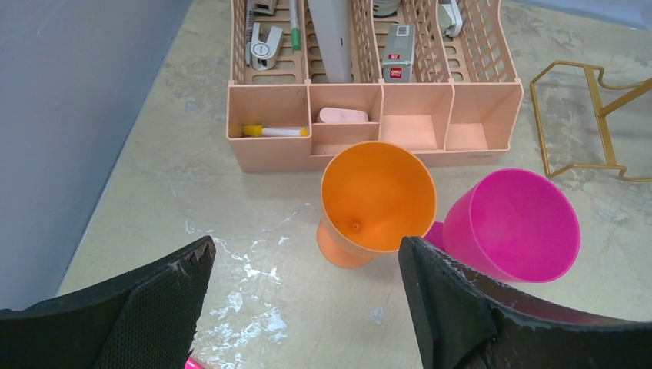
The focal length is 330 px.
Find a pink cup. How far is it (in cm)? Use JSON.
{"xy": [508, 232], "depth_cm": 29.1}
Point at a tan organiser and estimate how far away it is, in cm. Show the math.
Location: (444, 115)
Opposite edges: (227, 86), (521, 86)
Size in pixels = 521 - 227 = 294 px
Real size ≈ 32.6 cm
Distance from the camera = focal length × real size / size in pixels = 330 × 32.6 / 294 = 36.6 cm
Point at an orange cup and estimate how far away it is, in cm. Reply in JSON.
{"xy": [379, 195], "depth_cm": 30.5}
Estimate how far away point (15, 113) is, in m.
0.292
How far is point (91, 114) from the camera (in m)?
0.375
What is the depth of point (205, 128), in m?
0.421
